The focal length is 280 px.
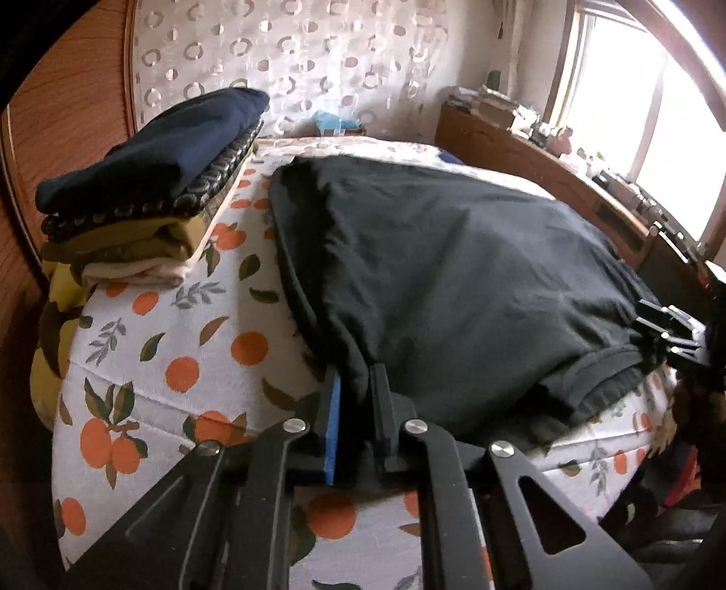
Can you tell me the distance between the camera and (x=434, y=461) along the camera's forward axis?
63 mm

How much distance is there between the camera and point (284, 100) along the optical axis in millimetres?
1461

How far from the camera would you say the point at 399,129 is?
1835 millimetres

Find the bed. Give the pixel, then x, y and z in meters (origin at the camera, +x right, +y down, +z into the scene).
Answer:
(150, 345), at (-0.114, 0.022, 0.124)

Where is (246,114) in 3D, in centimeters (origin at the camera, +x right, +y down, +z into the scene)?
(-10.8, -18.8, 21.4)

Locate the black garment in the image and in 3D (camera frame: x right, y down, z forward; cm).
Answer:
(454, 272), at (6.6, -2.2, 18.1)

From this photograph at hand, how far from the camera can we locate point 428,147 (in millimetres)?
1344

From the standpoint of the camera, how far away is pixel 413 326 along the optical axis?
5.80 inches

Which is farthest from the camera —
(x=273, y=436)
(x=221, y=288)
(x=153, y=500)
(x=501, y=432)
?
(x=221, y=288)

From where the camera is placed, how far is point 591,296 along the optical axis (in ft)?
0.630

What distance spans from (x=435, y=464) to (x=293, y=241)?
0.547 feet

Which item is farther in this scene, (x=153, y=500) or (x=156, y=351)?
(x=156, y=351)

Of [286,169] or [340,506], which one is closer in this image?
[340,506]

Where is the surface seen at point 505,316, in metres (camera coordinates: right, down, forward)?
(0.094, 0.007, 0.160)

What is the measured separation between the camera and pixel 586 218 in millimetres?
1004

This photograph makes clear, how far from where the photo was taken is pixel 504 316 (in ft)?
0.527

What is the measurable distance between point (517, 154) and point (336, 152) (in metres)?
1.107

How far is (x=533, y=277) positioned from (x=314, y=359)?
183mm

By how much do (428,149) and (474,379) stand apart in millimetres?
1505
